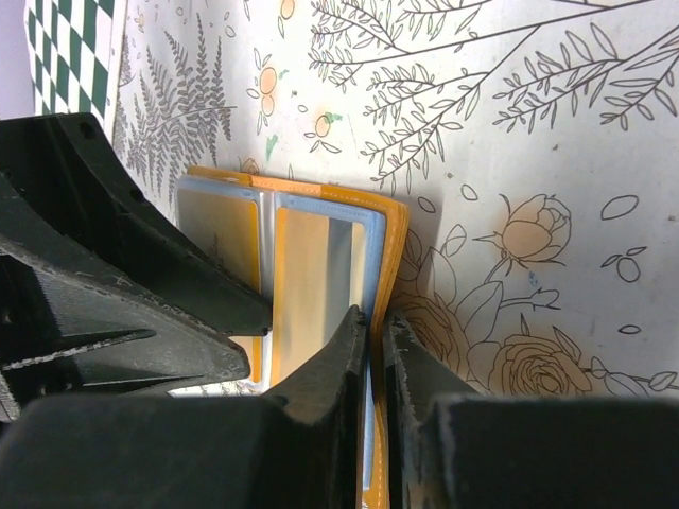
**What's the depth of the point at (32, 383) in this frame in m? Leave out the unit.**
0.171

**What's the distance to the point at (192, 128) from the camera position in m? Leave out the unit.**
0.256

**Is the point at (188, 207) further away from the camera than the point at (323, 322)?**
Yes.

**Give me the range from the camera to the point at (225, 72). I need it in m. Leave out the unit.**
0.223

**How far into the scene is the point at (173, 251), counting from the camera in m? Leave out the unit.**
0.196

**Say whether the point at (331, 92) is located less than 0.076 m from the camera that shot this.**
No.

